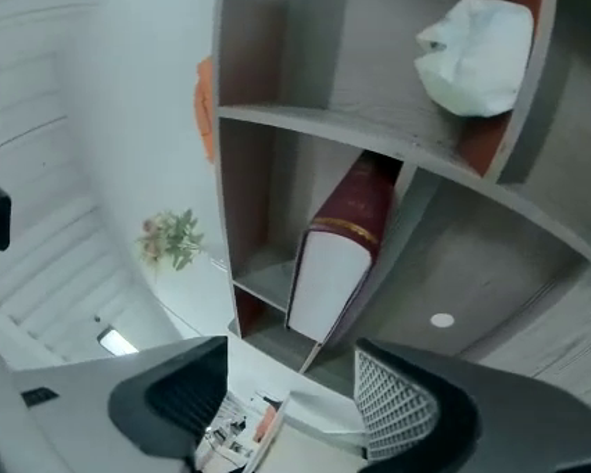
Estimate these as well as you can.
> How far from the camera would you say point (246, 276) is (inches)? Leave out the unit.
16.9
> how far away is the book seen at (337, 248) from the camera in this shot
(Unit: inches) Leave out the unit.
4.9
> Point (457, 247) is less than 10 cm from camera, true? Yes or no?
No.
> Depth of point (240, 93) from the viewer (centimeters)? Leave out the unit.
22.7
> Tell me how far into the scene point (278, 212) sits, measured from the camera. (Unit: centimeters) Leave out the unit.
43.6
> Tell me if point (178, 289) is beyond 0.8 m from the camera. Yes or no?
Yes.
